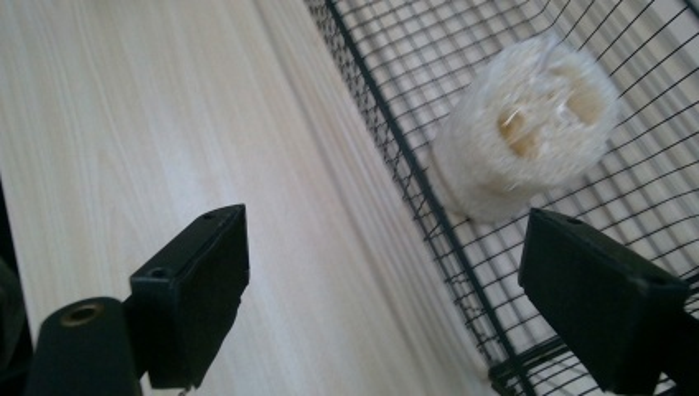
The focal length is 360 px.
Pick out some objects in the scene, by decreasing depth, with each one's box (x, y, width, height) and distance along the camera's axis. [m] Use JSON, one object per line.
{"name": "black wire basket", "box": [307, 0, 392, 394], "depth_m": 0.245}
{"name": "white loofah sponge", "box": [427, 36, 191, 185], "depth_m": 0.146}

